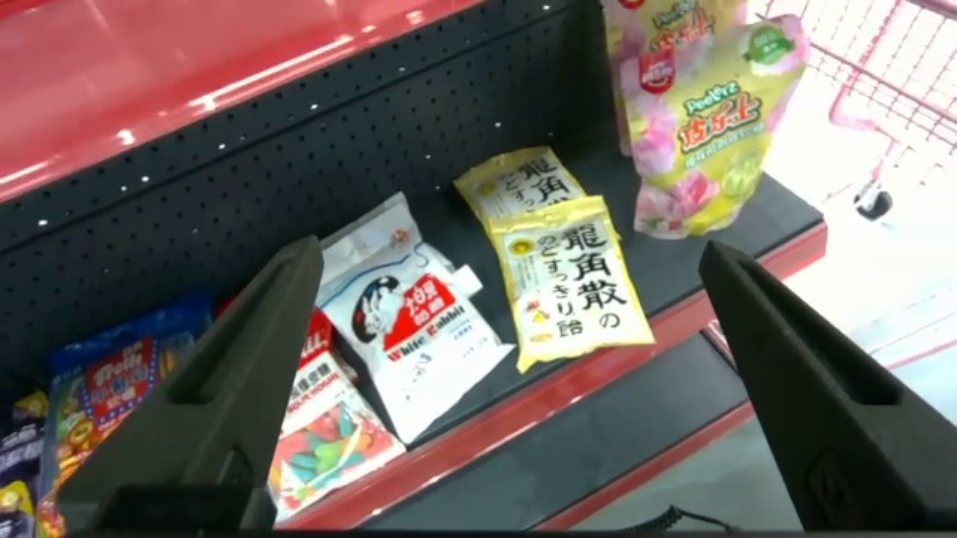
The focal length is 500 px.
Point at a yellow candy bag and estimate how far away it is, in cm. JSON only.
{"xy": [573, 298], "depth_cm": 49.9}
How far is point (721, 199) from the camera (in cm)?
51.9
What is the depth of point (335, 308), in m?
0.507
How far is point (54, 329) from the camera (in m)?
0.535
